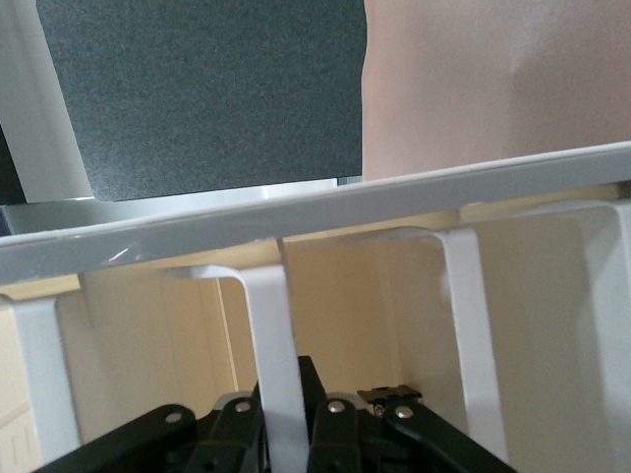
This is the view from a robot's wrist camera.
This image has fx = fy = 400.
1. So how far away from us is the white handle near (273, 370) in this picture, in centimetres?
around 11.7 cm
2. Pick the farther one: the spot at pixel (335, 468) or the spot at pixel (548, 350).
the spot at pixel (548, 350)
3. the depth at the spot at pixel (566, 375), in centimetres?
around 18.7 cm
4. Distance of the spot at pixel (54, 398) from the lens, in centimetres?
around 11.5 cm
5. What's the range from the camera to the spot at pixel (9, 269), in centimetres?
around 11.0 cm
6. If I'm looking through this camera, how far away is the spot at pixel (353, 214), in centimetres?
around 12.0 cm
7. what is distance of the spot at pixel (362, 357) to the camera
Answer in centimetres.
around 24.5 cm
